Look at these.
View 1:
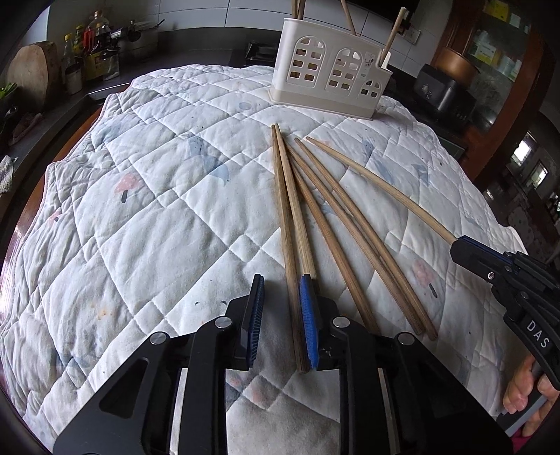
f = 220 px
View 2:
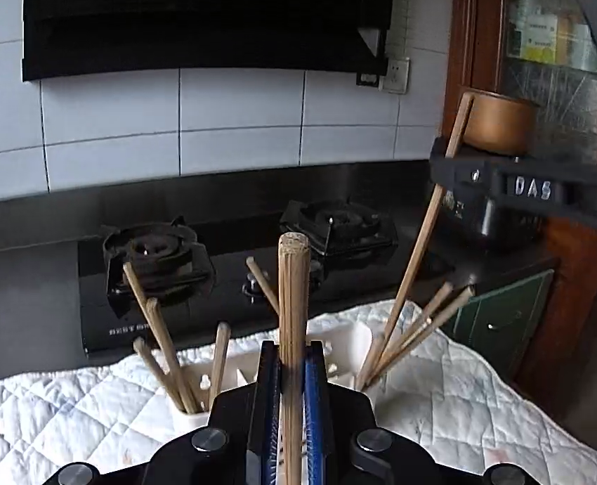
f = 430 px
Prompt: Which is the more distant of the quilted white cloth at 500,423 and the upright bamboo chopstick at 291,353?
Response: quilted white cloth

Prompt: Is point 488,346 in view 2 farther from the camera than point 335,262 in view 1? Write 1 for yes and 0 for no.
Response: 1

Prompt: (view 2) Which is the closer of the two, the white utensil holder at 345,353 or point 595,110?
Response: white utensil holder at 345,353

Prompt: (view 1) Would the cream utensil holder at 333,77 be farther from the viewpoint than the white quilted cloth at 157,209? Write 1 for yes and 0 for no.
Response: 1

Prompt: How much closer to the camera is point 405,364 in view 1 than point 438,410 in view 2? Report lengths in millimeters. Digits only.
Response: 440

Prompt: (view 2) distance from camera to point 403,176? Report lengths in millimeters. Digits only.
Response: 1334

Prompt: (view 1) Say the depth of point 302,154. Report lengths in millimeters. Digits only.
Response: 221

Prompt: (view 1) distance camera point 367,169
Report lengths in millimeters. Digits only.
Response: 234

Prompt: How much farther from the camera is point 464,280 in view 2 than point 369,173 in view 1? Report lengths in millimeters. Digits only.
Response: 653

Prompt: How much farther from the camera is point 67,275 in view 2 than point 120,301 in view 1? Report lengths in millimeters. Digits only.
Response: 679

